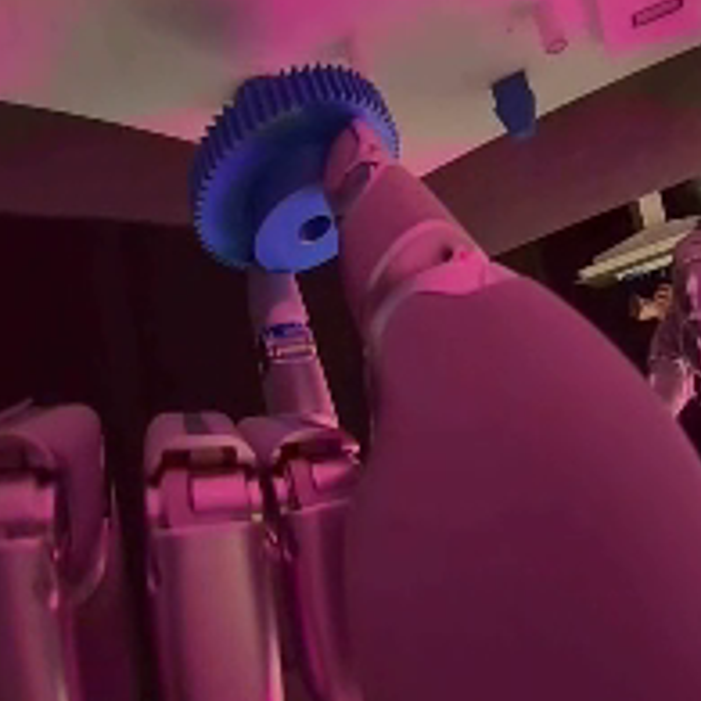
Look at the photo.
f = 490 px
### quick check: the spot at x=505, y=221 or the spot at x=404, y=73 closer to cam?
spot at x=404, y=73

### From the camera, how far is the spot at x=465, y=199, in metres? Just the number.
0.416

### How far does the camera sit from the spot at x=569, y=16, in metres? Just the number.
0.173

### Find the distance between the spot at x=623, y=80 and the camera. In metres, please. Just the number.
0.243

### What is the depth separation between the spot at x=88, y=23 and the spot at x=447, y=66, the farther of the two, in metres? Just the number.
0.079

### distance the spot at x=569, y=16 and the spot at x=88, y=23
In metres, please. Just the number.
0.180

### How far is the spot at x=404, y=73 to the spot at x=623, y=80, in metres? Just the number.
0.151

